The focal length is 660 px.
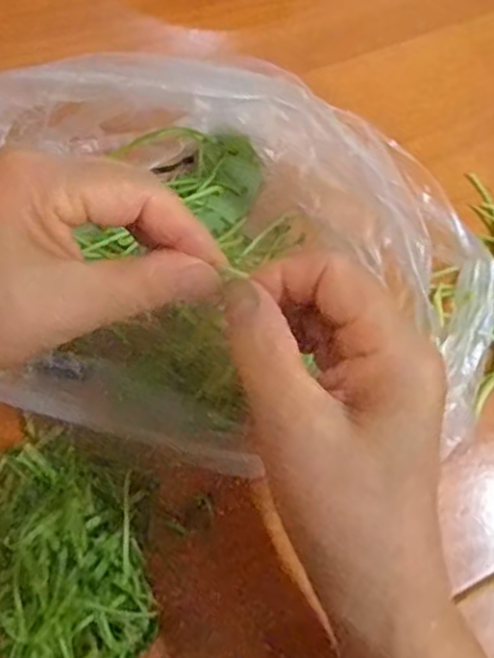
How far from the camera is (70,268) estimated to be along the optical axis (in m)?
0.227

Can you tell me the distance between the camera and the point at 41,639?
0.917 feet

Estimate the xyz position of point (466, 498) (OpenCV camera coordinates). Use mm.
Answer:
(100, 73, 352)

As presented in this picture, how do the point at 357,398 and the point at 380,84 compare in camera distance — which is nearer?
the point at 357,398

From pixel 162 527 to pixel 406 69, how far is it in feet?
1.065

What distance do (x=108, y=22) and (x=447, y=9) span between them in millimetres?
245

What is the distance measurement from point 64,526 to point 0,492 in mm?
37

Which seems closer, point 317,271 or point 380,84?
point 317,271

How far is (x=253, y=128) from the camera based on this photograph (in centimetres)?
33.6

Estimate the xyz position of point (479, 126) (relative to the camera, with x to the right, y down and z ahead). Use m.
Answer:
(0.150, -0.134, 0.434)

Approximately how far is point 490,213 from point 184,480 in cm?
23.7

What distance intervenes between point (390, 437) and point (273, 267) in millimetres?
70

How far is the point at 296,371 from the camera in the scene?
0.235 metres

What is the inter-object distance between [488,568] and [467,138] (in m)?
0.243

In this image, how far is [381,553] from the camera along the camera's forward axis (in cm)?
23.3

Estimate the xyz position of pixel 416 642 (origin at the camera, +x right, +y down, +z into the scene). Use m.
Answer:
(0.049, 0.091, 0.237)

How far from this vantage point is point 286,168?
1.136 ft

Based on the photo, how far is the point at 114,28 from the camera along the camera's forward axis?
1.353 ft

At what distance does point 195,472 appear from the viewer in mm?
327

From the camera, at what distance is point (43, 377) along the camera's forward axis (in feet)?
1.024
